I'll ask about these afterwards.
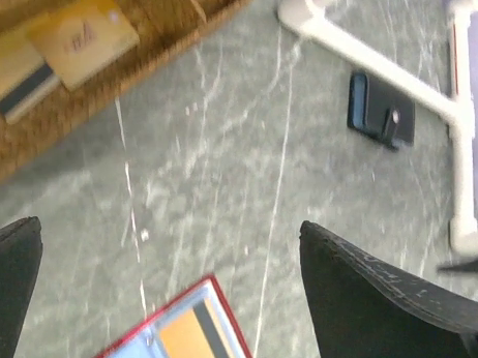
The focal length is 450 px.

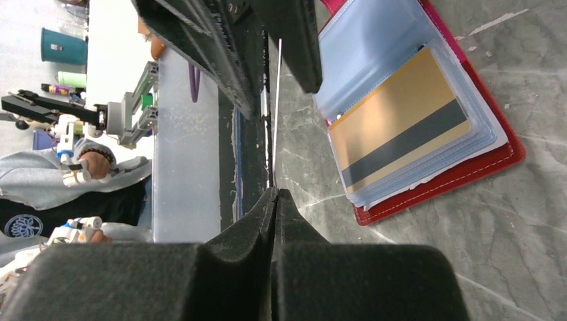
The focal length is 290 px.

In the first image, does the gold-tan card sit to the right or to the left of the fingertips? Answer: Left
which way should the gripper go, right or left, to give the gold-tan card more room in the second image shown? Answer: Left
